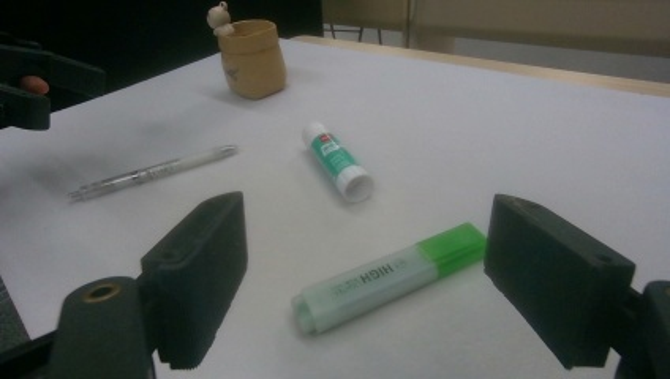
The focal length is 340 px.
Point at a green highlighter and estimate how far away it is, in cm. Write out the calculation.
Position in the image: (391, 277)
Opposite edges: (380, 259), (397, 298)
Apparent size = sqrt((397 - 380)^2 + (298 - 259)^2) = 43 px
Physical size ≈ 2.3 cm
Distance from the camera = focal length * physical size / apparent size = 340 * 2.3 / 43 = 18.2 cm
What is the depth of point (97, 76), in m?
0.301
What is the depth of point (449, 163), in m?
0.293
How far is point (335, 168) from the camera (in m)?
0.264
